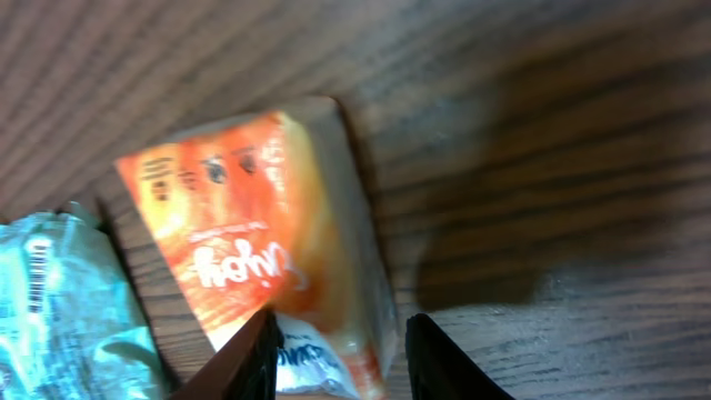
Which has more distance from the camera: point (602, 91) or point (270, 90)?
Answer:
Point (270, 90).
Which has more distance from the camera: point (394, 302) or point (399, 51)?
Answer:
Point (394, 302).
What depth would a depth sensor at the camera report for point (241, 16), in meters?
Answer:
Close to 0.090 m.
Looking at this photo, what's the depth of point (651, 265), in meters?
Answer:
Somewhere near 0.079 m.
